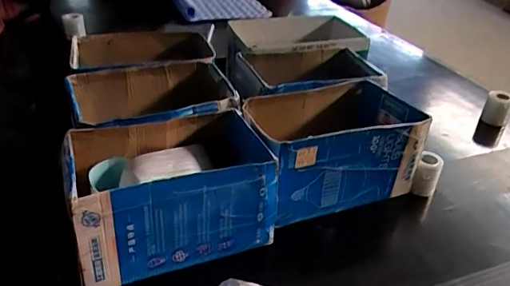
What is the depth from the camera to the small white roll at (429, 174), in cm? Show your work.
Edges: (434, 152), (419, 196)
True size parallel to the image plane ~ 8.0 cm
Apparent size = sqrt((434 - 419)**2 + (196 - 152)**2) = 46 px
Focal length ~ 450 px
Depth = focal length * true size / apparent size = 450 * 8.0 / 46 = 78.3 cm
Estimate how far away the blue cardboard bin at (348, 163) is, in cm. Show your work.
Edges: (277, 157), (431, 117)
True size parallel to the image plane ~ 27.3 cm
Apparent size = sqrt((431 - 277)**2 + (157 - 117)**2) = 159 px
Depth = focal length * true size / apparent size = 450 * 27.3 / 159 = 77.3 cm
